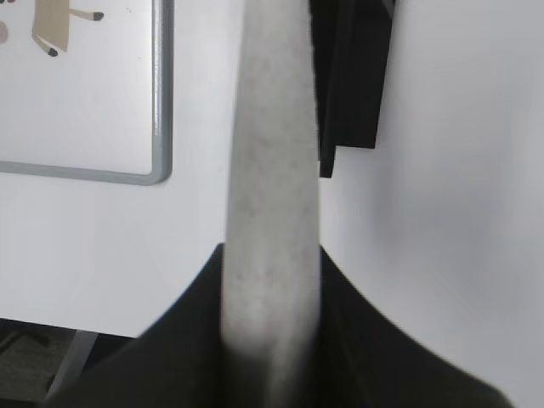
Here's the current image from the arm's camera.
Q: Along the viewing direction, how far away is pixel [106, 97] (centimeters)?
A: Its depth is about 27.3 centimeters.
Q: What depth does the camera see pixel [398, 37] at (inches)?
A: Depth: 9.8 inches.
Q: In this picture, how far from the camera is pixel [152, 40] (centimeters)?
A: Approximately 26.0 centimeters.
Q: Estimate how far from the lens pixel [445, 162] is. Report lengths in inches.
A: It's about 10.3 inches away.
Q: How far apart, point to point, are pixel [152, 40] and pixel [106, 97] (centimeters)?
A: Roughly 4.8 centimeters in a straight line.
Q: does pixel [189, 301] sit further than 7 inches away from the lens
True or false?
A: false
